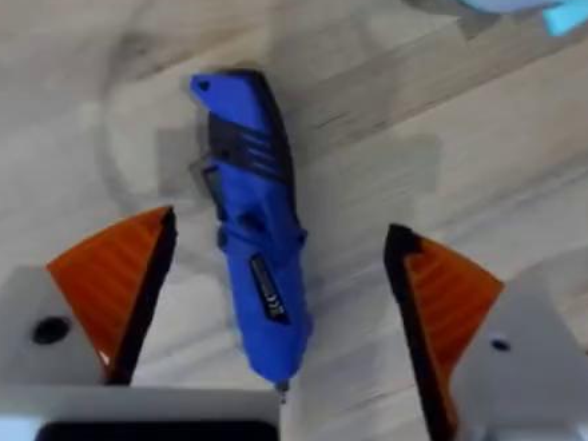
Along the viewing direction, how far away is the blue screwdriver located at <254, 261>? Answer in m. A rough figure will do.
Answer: Somewhere near 0.29 metres.
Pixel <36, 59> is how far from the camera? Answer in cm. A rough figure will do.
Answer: Maybe 28 centimetres.
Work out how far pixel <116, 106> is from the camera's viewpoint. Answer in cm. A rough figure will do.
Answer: Maybe 29 centimetres.
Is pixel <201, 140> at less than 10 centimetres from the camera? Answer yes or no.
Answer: No
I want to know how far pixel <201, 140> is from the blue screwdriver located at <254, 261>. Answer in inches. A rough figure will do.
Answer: About 3 inches.
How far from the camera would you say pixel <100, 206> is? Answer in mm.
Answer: 307 millimetres or so.
